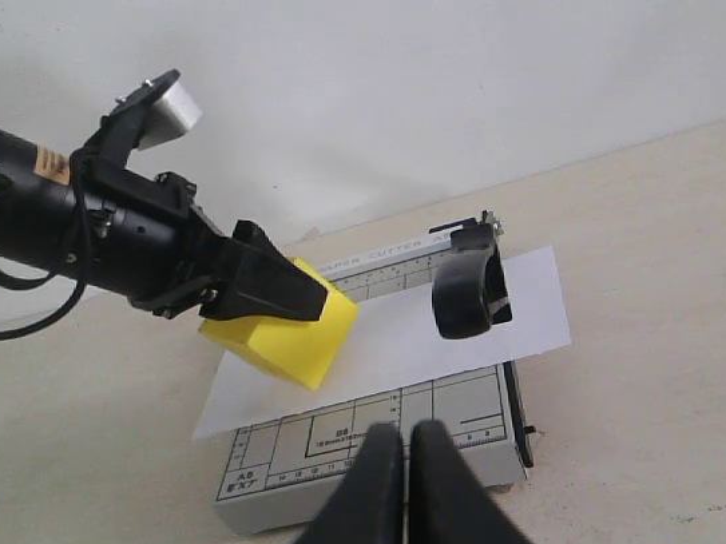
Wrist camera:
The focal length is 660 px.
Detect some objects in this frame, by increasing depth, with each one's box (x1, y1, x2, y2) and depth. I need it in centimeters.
- black curved plastic part: [432, 223, 512, 339], 21.8 cm
- white paper sheet: [194, 247, 571, 438], 44.2 cm

